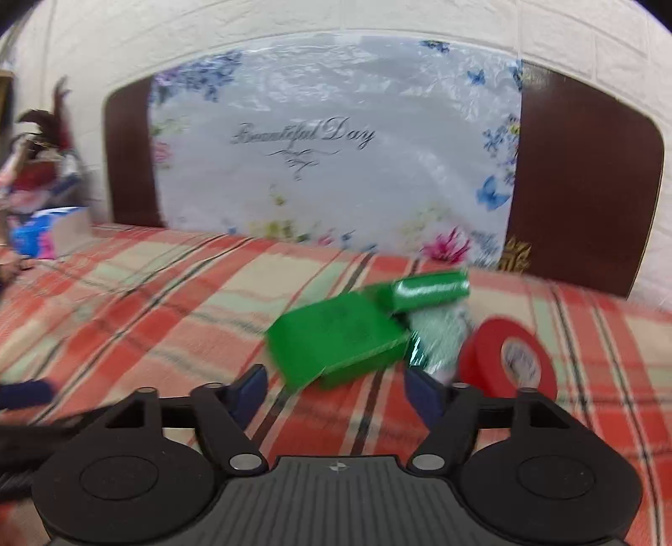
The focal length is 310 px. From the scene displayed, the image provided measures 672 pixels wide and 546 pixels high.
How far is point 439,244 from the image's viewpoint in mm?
359

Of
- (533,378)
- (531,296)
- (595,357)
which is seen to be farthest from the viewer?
(531,296)

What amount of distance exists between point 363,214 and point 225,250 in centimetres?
17.1

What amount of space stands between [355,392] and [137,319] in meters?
0.20

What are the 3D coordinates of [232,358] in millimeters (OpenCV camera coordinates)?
(-74, 44, 205)

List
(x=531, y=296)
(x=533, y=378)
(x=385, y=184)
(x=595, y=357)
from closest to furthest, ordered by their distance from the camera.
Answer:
(x=533, y=378) < (x=595, y=357) < (x=531, y=296) < (x=385, y=184)

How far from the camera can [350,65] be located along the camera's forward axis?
28.4 centimetres

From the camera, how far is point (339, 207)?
0.37 meters

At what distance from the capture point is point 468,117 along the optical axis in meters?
0.28

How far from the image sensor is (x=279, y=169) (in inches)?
14.37

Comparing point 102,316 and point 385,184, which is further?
point 385,184

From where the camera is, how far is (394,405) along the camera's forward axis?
0.18 m

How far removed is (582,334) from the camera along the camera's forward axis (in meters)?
0.23

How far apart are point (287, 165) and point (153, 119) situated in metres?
0.25

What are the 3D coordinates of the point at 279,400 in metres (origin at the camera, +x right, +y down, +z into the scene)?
(-0.036, 0.063, 0.178)

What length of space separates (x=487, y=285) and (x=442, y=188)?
121 mm

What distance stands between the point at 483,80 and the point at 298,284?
11.83 inches

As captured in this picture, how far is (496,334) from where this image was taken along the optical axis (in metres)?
0.19

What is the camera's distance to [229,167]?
0.38m

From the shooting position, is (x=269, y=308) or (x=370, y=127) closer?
(x=269, y=308)

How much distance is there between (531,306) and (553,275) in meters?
0.11

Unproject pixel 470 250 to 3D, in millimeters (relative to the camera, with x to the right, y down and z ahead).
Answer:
(159, -55, 352)

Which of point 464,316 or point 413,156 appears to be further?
point 413,156
